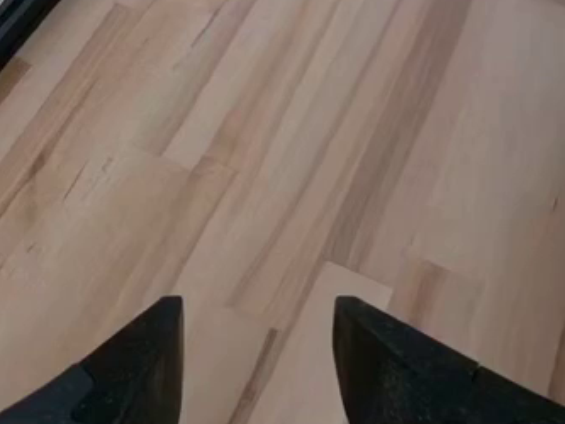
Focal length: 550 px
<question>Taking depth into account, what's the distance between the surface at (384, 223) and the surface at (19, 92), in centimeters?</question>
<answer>Somewhere around 25.4 cm.</answer>
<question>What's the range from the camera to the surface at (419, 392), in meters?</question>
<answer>That's 0.074 m.</answer>
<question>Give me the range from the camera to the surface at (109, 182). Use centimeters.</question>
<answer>33.3 cm or so.</answer>
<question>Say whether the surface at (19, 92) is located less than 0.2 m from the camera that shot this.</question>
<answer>no</answer>
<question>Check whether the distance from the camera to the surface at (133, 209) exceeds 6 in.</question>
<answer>yes</answer>
